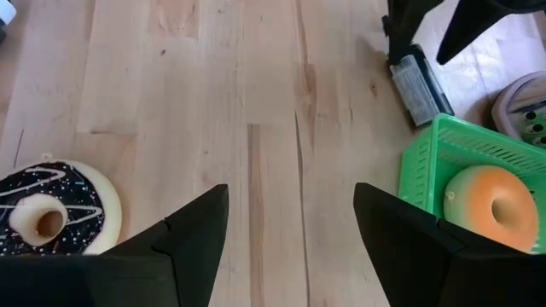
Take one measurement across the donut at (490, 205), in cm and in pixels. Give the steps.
Physical size: about 7.9 cm
Edges: (449, 184), (538, 220)
Size in the image = sqrt((538 - 449)^2 + (220 - 184)^2) = 96 px
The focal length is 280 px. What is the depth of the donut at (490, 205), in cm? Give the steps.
Depth = focal length * physical size / size in the image = 280 * 7.9 / 96 = 23.0 cm
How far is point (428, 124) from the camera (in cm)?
27.6
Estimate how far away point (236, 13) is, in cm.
26.7
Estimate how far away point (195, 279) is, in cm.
7.2
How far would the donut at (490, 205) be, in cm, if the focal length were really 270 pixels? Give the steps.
Depth = focal length * physical size / size in the image = 270 * 7.9 / 96 = 22.2 cm
